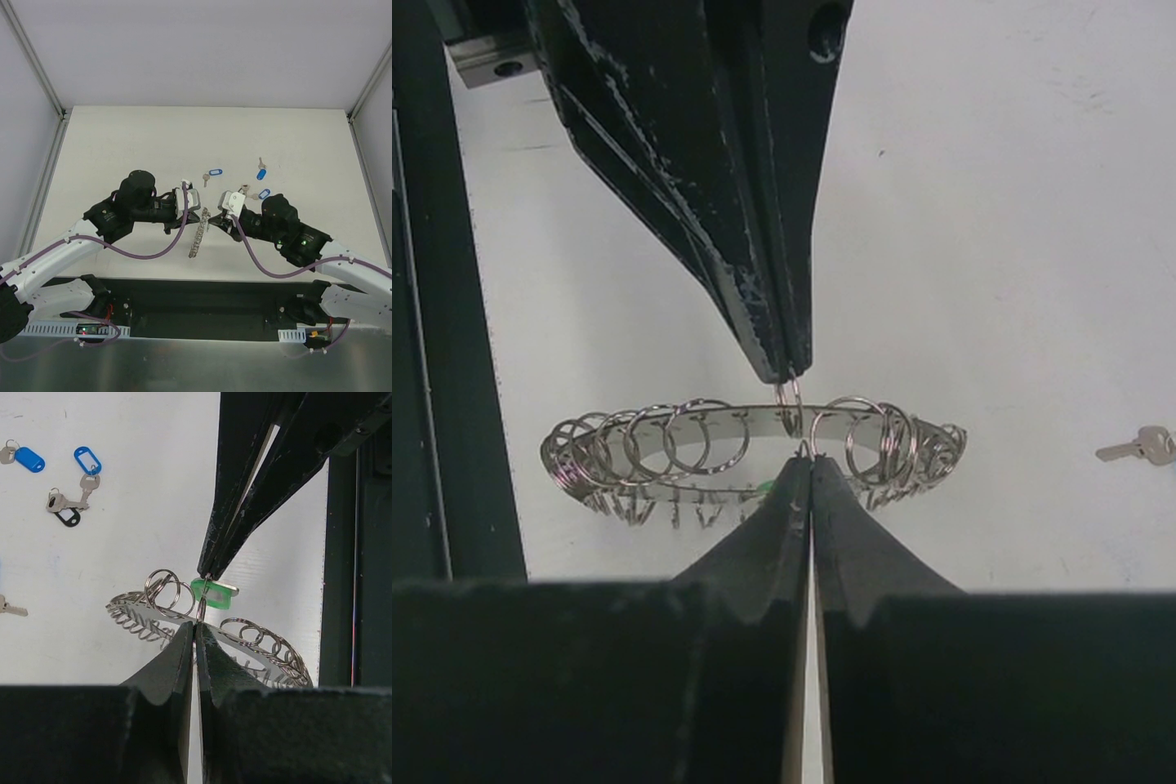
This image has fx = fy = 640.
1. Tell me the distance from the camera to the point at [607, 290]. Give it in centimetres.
Estimated at 37.9cm.
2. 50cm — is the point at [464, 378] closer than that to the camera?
Yes.
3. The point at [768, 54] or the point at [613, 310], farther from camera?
The point at [613, 310] lies farther out.
